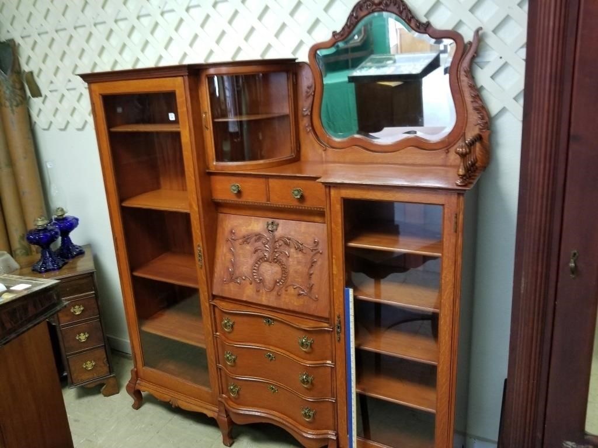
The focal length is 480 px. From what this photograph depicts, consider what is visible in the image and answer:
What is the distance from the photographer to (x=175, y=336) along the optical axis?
2.07 metres

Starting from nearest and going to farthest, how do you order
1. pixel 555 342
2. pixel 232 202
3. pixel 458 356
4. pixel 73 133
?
pixel 555 342
pixel 458 356
pixel 232 202
pixel 73 133

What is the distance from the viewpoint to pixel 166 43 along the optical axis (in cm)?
202

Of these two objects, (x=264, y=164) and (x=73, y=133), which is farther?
(x=73, y=133)

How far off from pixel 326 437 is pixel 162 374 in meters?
0.81

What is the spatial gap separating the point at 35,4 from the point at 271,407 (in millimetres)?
2139

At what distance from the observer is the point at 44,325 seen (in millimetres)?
1404

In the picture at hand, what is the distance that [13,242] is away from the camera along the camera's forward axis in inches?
100

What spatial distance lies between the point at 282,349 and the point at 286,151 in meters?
0.71

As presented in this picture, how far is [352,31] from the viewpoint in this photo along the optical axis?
1.61 meters

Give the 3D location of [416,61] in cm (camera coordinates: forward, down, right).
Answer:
(155, -52, 37)

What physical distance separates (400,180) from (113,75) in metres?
1.12

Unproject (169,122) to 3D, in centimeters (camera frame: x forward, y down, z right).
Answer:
(178, -37, -48)

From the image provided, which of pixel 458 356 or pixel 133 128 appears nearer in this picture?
pixel 458 356

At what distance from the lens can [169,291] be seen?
2098mm

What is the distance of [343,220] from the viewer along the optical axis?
1444mm

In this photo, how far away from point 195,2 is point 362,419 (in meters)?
1.68

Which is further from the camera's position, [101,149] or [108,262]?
[108,262]

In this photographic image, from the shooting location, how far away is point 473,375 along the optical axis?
177 cm

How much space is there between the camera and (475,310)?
171cm

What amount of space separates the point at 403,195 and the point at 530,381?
1.87ft

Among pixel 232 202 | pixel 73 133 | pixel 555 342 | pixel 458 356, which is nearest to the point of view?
pixel 555 342

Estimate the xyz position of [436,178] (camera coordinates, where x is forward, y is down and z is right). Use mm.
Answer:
(1350, -126, 383)
